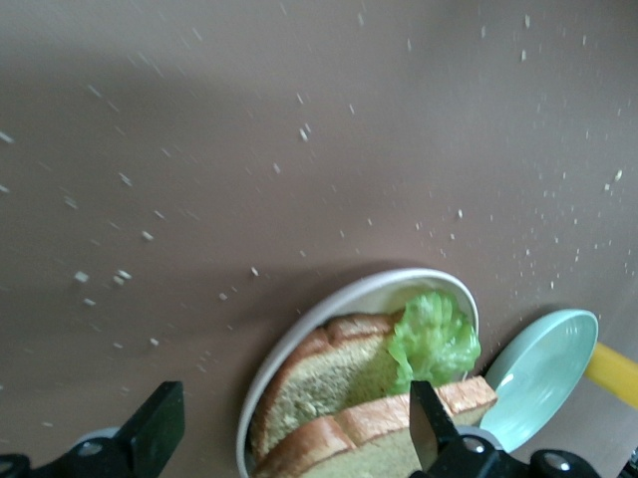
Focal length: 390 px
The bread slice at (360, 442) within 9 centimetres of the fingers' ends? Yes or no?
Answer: Yes
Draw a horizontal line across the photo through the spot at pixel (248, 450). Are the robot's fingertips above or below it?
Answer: Above
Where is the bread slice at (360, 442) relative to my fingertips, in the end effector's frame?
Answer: Right by 2.9 centimetres, down by 3.8 centimetres, forward by 2.2 centimetres
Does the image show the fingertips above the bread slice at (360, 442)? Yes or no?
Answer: Yes
